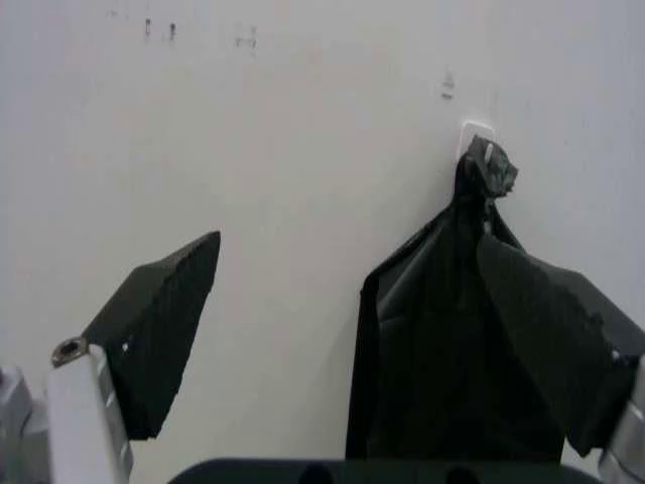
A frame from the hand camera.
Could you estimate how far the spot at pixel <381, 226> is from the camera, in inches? 18.5 inches
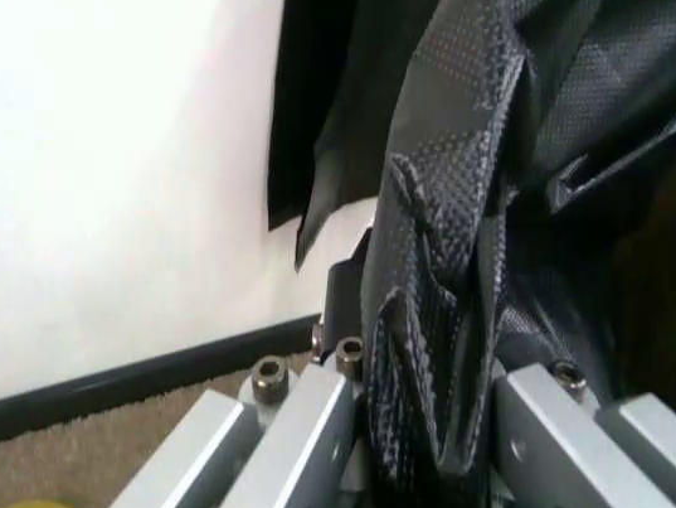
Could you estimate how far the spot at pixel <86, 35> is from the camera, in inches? 10.2 inches
